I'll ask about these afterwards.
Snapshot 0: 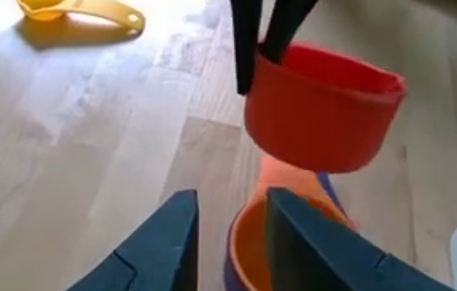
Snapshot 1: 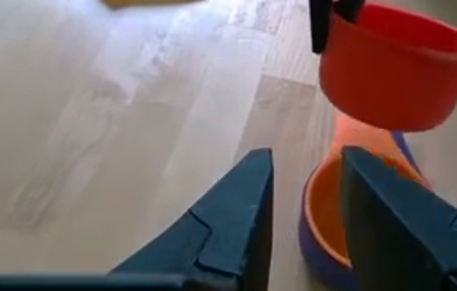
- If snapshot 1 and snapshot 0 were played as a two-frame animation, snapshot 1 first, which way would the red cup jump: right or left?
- left
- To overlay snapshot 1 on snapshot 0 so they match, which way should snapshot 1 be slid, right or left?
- left
